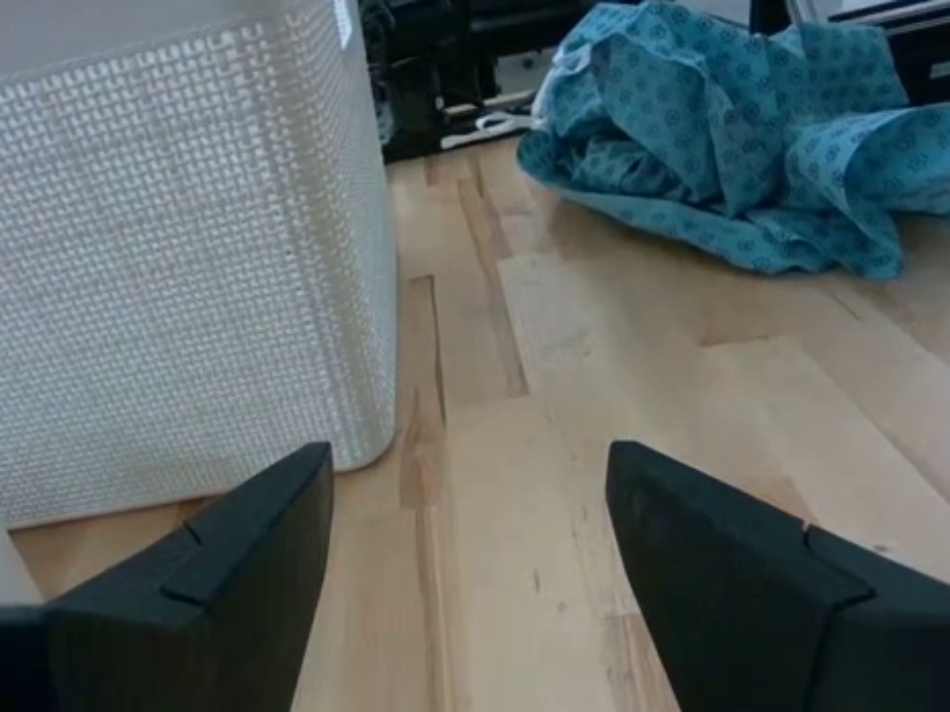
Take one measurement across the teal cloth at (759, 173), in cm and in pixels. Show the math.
Actual size ~ 13.4 cm
Edge pixels: (748, 268), (776, 35)
Size in the image = sqrt((776 - 748)**2 + (268 - 35)**2) = 235 px
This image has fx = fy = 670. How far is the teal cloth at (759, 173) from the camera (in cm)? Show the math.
Depth = focal length * actual size / size in the image = 670 * 13.4 / 235 = 38.2 cm
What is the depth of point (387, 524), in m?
0.28
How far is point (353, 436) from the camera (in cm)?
31.2
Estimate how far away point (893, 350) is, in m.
0.30
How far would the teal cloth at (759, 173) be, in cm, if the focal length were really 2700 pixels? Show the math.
Depth = focal length * actual size / size in the image = 2700 * 13.4 / 235 = 154.0 cm
